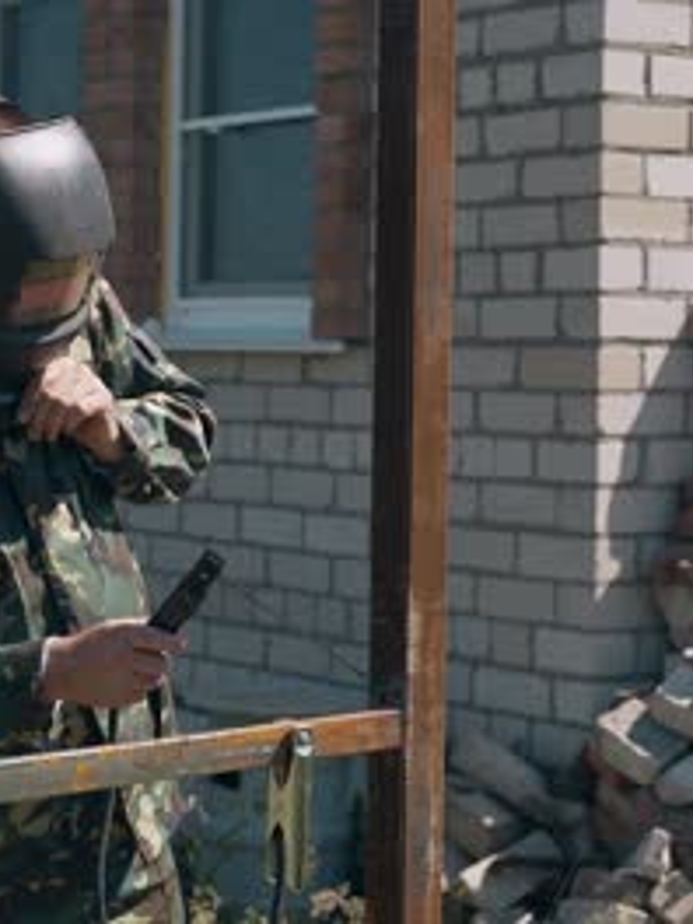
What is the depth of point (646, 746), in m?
5.117
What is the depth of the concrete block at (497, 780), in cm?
532.0
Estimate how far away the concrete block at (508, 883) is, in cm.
512.9
